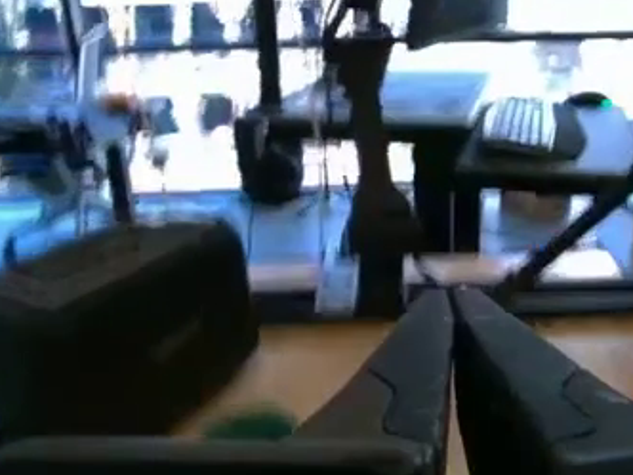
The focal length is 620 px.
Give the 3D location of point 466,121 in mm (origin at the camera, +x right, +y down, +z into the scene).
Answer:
(285, -221, 1140)

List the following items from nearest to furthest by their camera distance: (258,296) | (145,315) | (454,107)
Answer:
(145,315) < (258,296) < (454,107)

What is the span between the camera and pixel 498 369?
2.91 inches

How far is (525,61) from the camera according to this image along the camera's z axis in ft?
11.110

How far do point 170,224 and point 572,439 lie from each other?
24.37 inches

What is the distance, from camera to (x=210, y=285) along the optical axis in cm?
62.6

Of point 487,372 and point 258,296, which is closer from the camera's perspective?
point 487,372

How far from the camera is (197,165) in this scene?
3.735 m

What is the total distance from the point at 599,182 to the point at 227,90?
9.198ft

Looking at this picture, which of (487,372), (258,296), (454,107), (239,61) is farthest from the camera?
(239,61)

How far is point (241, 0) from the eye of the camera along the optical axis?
134.76 inches

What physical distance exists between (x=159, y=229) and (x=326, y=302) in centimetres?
25.3

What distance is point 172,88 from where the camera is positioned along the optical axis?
3.587m

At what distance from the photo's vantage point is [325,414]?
2.55 inches

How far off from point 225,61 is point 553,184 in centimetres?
275.9

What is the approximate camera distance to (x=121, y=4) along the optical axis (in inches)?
138.20

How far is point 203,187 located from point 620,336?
10.512 ft

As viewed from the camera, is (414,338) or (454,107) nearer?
(414,338)

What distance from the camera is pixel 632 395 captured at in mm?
616

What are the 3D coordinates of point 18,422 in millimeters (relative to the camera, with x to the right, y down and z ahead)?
(-255, 159, 573)

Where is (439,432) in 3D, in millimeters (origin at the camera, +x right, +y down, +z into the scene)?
(12, 19, 62)

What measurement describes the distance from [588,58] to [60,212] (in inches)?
122.14

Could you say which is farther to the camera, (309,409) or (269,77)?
(269,77)
